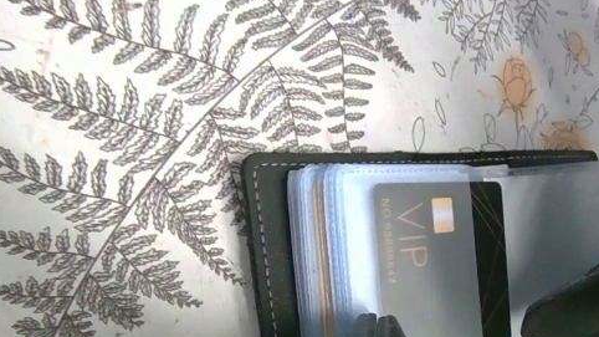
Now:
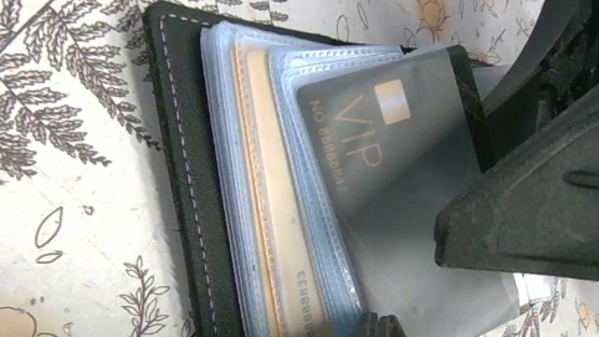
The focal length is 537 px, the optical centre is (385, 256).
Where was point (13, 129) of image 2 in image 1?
[126, 290]
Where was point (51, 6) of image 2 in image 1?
[156, 177]
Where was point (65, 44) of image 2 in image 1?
[166, 207]
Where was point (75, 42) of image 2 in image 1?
[174, 204]
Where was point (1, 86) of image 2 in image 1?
[118, 255]
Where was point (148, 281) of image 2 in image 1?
out of view
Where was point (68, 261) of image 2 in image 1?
out of view
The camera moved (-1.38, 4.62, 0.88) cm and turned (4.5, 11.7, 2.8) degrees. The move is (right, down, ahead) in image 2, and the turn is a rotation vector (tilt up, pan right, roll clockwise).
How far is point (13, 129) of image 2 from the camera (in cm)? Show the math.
Same point in image 1: (126, 290)
Lens distortion: small
Corrected for the turn = (126, 290) rotated by (-4.5, -11.7, -2.8) degrees = (-26, 358)
Shift in y = 358 − 129 = 229 px
Pixels from centre = 358 − 256 = 102 px
Depth = (focal length × move down − pixels from centre × move ahead) ÷ shift = (537 × 4.62 − 102 × 0.88) ÷ 229 = (2480.94 − 89.76) ÷ 229 = 2391.18 ÷ 229 = 10.4 cm
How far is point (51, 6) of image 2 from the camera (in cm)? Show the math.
Same point in image 1: (156, 177)
Lens distortion: small
Corrected for the turn = (156, 177) rotated by (-4.5, -11.7, -2.8) degrees = (11, 228)
Shift in y = 228 − 6 = 222 px
Pixels from centre = 228 − 256 = -28 px
Depth = (focal length × move down − pixels from centre × move ahead) ÷ shift = (537 × 4.62 − (-28) × 0.88) ÷ 222 = (2480.94 − (-24.64)) ÷ 222 = 2505.58 ÷ 222 = 11.3 cm
